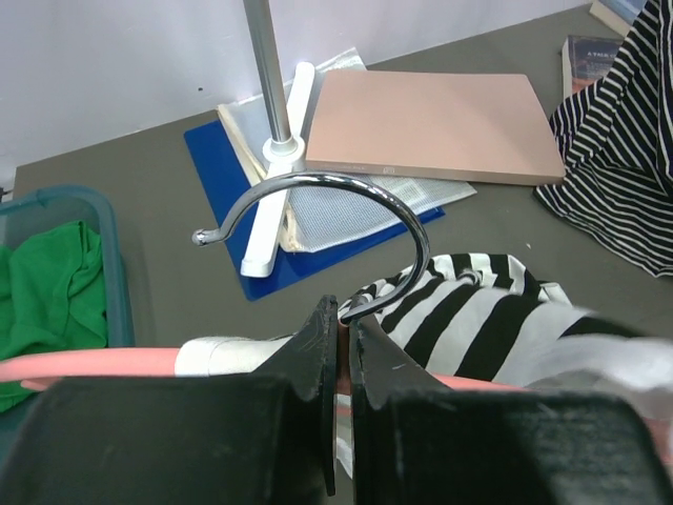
Q1. What is the distance between the camera and pixel (x=300, y=334)? In cm, please.
A1. About 10.5 centimeters.

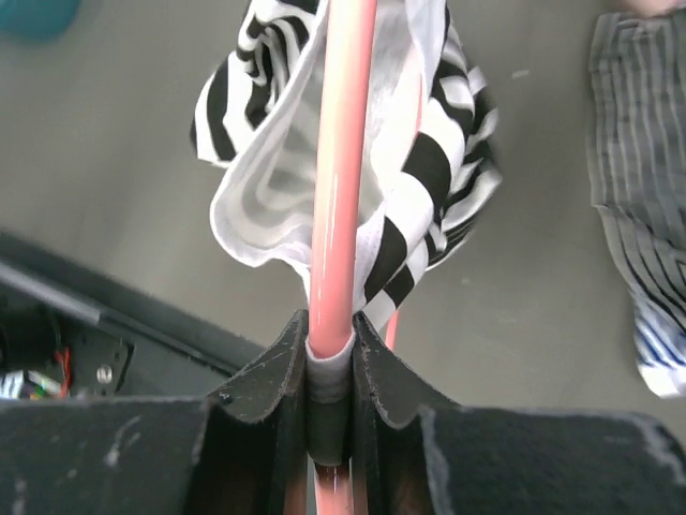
Q2. What is the distance between the camera and pixel (x=334, y=303)? In cm, please.
A2. About 10.5 centimeters.

